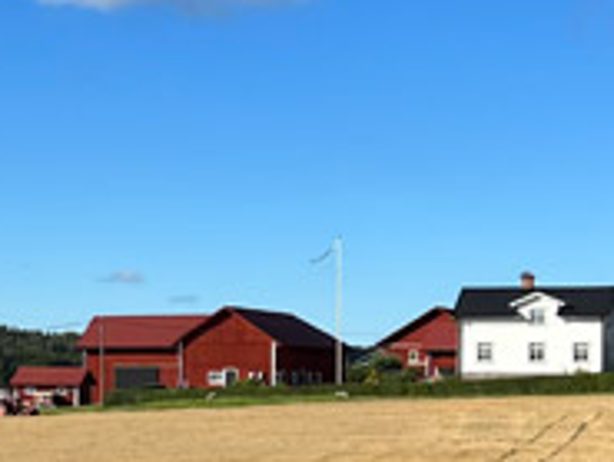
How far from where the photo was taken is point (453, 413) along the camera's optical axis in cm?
7159

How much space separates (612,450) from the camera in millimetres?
47734

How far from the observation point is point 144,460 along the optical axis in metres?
43.4

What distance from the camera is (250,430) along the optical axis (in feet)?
200

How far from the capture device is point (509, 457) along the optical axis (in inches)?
1758

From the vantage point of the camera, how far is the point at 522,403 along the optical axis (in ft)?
268

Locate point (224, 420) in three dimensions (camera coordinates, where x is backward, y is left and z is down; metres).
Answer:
(-70.45, 3.55, 8.00)

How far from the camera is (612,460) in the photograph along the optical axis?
43584mm

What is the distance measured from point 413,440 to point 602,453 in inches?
311

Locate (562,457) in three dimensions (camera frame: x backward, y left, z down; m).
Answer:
(-44.82, -6.42, 5.84)

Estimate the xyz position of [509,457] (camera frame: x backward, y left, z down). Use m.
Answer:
(-44.65, -5.08, 5.85)

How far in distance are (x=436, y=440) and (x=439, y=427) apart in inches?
339

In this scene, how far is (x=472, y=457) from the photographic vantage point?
44439mm

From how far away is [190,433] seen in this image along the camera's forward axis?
59.4 metres
